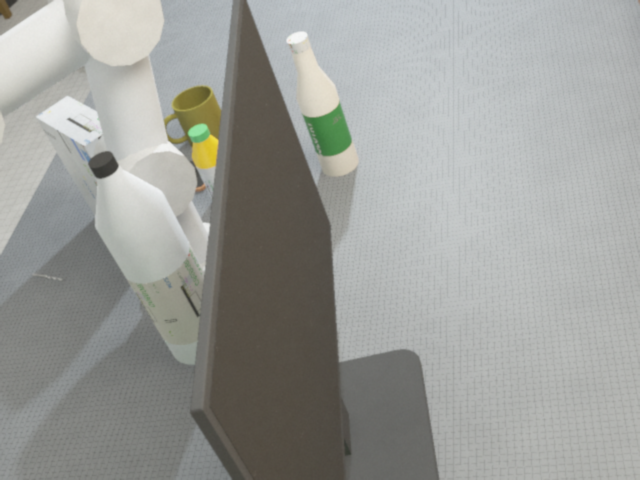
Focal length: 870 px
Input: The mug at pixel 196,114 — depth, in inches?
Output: 58.1in
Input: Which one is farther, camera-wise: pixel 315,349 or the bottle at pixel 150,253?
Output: The bottle at pixel 150,253
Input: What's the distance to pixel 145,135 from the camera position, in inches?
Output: 43.1in
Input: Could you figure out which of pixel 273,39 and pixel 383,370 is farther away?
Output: Pixel 273,39
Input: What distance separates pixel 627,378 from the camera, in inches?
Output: 36.8in
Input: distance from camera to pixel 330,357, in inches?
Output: 35.9in
